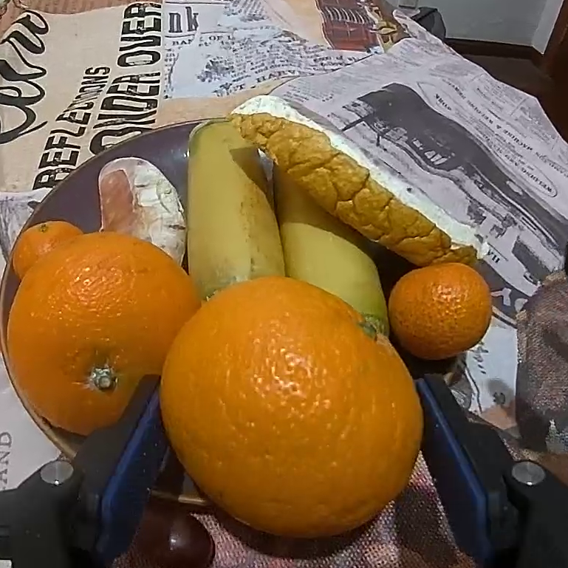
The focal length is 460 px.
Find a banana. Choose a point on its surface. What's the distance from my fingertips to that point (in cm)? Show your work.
Where the fingertips would meet: pixel (294, 385), depth: about 13.1 cm
Banana: pixel (234, 241), depth: about 16.0 cm
Forward = object depth - fingertip depth = 16.0 - 13.1 = 2.9 cm
Right of the fingertips: about -2.1 cm
Down from the fingertips: about -4.4 cm
Total distance = sqrt(forward^2 + right^2 + down^2) = sqrt(2.9^2 + (-2.1)^2 + (-4.4)^2) = 5.7 cm
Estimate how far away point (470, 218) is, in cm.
23.3
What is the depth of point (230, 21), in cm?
43.4
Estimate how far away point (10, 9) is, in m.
0.430
